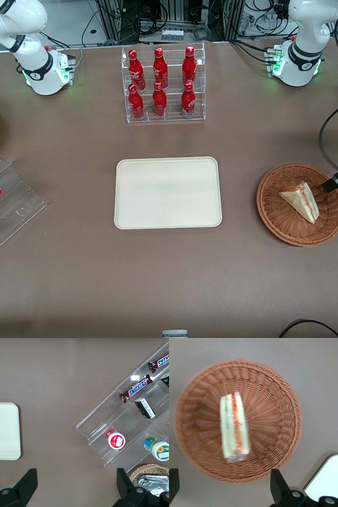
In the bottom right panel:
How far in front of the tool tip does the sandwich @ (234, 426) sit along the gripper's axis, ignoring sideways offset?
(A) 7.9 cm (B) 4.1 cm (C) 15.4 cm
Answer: C
